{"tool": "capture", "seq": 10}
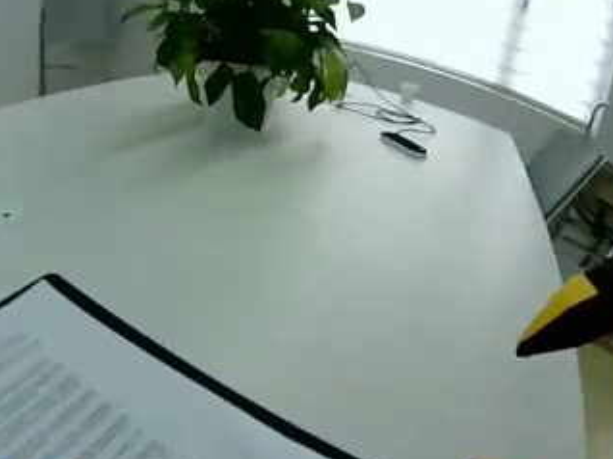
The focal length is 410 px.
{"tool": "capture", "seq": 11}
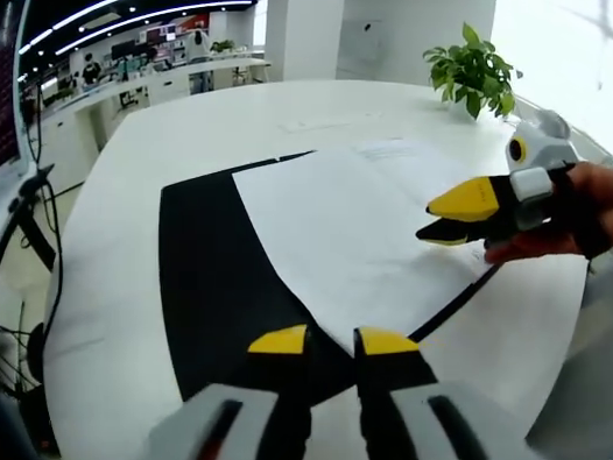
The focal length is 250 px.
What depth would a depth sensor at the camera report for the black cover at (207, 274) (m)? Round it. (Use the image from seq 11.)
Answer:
0.22
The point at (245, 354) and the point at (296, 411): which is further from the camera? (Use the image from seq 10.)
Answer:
point at (245, 354)
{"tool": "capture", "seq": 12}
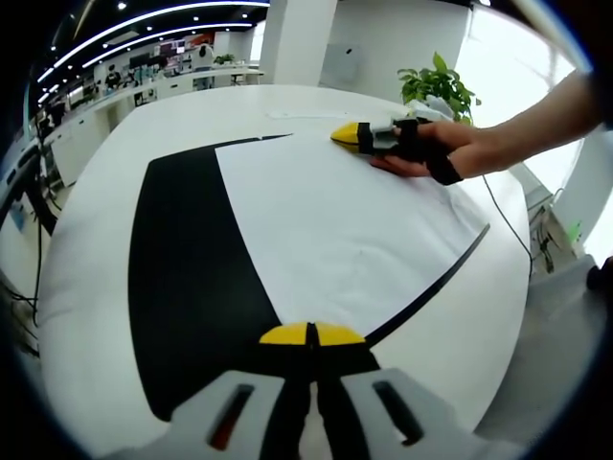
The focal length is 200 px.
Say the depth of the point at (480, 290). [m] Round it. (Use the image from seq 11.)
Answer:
0.20
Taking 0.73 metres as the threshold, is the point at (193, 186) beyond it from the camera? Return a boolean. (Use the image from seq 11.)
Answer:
false
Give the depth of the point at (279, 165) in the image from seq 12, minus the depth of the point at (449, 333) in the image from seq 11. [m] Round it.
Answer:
0.07
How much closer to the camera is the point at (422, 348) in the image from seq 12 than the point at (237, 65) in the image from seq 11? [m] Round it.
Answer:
1.80
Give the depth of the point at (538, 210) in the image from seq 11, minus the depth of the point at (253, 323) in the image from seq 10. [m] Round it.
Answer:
-0.17
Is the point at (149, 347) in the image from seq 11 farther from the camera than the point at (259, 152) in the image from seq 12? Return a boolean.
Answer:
false
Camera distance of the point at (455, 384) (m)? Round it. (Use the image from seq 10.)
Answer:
0.28
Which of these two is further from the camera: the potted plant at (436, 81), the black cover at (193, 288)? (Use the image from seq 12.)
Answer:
potted plant
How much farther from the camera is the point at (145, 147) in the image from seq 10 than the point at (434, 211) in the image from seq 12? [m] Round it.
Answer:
0.37
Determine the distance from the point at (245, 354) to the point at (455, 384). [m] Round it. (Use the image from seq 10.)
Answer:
0.16
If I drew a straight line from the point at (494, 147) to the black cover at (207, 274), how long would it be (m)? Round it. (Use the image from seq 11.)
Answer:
0.76
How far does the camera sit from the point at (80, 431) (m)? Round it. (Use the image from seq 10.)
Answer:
0.18
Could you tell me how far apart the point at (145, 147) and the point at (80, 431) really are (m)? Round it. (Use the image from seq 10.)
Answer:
0.50
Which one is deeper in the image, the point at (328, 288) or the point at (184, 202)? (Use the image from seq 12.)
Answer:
point at (184, 202)
